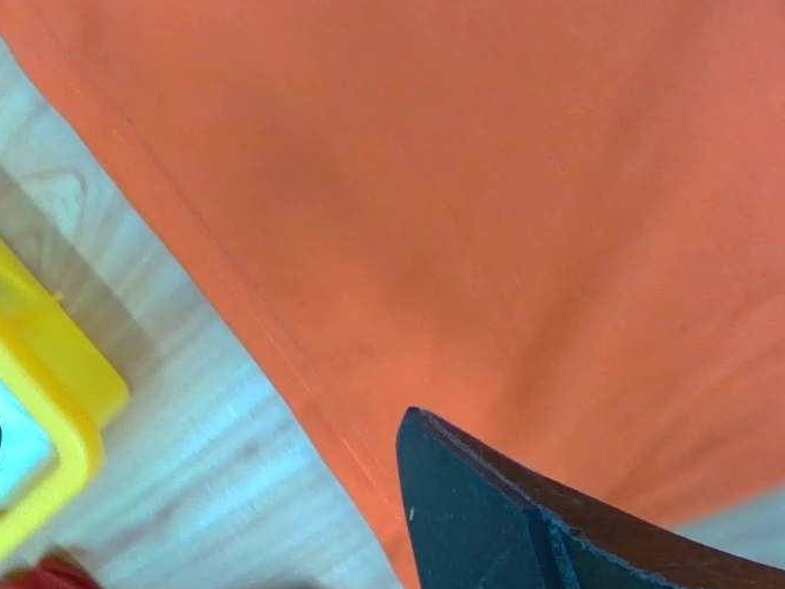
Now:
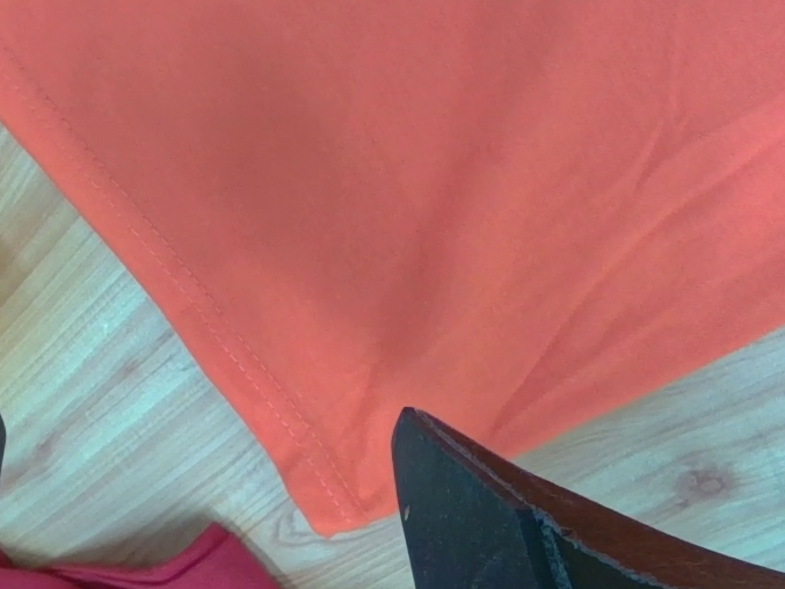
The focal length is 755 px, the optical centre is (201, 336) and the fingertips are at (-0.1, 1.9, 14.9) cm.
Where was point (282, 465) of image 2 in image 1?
[387, 545]
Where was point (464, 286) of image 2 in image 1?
[562, 403]
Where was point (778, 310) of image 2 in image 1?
out of view
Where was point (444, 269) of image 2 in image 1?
[545, 387]
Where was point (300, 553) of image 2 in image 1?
out of view
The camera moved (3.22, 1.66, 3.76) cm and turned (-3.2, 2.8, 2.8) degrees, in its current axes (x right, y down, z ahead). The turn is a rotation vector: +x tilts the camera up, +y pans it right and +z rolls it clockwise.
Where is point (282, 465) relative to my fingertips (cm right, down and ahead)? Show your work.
Same point in image 1: (387, 545)
Lens distortion: small
Corrected for the turn = (387, 545) rotated by (3.2, -2.8, -2.8) degrees = (355, 490)
Disparity in x = 355 − 282 = 73 px
Pixels from centre = 355 − 201 = 154 px
Depth = (focal length × move right − pixels from centre × move ahead) ÷ disparity = (755 × 3.22 − 154 × 3.76) ÷ 73 = (2431.1 − 579.04) ÷ 73 = 1852.06 ÷ 73 = 25.4 cm
Right of the camera = (x − centre x) × depth ÷ focal length = (282 − 201) × 25.4 ÷ 755 = 2.7 cm
Down from the camera = (y − centre y) × depth ÷ focal length = (465 − 336) × 25.4 ÷ 755 = 4.3 cm
From the fingertips = (right, down, depth) − fingertips = (2.7, 4.3, 25.4) − (-0.1, 1.9, 14.9) = (2.8, 2.4, 10.5) cm
Between the fingers? no
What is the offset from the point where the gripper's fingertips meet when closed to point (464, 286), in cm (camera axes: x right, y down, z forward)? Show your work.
Same point in image 1: (562, 403)
Lens distortion: small
Corrected for the turn = (562, 403) rotated by (3.2, -2.8, -2.8) degrees = (519, 343)
Disparity in y = 343 − 286 = 57 px
Pixels from centre = 343 − 336 = 7 px
Depth = (focal length × move down − pixels from centre × move ahead) ÷ disparity = (755 × 1.66 − 7 × 3.76) ÷ 57 = (1253.3 − 26.32) ÷ 57 = 1226.98 ÷ 57 = 21.5 cm
Right of the camera = (x − centre x) × depth ÷ focal length = (464 − 201) × 21.5 ÷ 755 = 7.5 cm
Down from the camera = (y − centre y) × depth ÷ focal length = (286 − 336) × 21.5 ÷ 755 = -1.4 cm
From the fingertips = (right, down, depth) − fingertips = (7.5, -1.4, 21.5) − (-0.1, 1.9, 14.9) = (7.6, -3.3, 6.6) cm
Between the fingers? no
